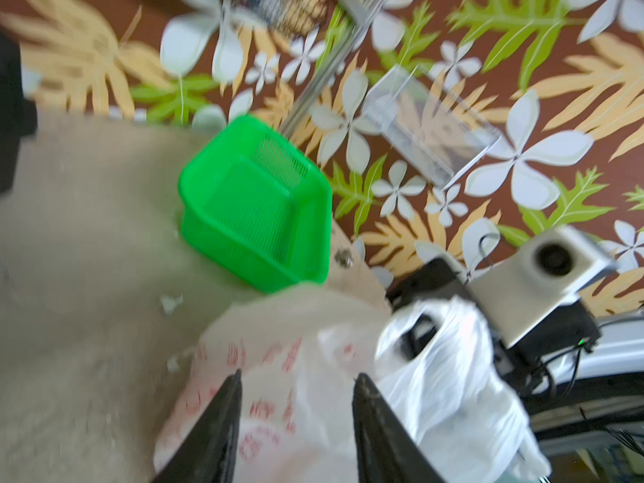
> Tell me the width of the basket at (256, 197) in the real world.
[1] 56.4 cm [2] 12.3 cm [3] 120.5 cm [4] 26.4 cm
[4] 26.4 cm
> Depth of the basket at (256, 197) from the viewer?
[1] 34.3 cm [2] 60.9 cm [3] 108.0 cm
[2] 60.9 cm
